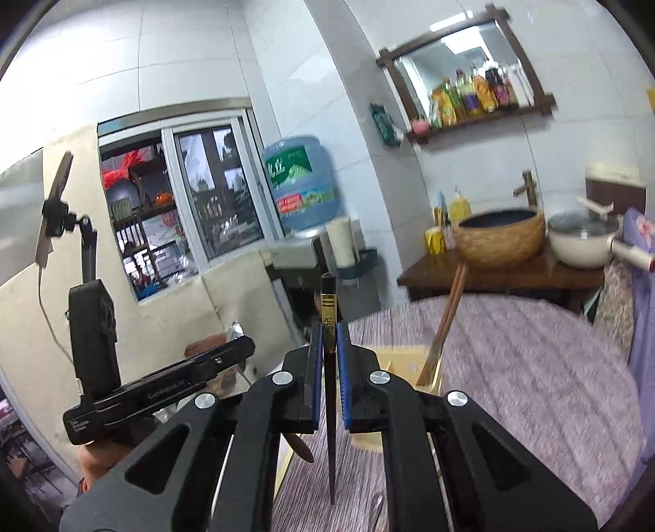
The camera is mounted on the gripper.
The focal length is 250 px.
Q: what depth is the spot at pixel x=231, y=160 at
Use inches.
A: It's roughly 44.0 inches from the lens.
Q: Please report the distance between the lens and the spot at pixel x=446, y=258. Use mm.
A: Roughly 985 millimetres from the viewpoint.
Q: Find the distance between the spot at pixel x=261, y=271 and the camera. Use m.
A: Looks like 1.146 metres.
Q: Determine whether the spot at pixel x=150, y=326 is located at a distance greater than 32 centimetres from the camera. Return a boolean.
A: True
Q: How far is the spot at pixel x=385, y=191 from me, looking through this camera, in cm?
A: Its depth is about 96.4 centimetres.
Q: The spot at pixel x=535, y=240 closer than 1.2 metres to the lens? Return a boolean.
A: True
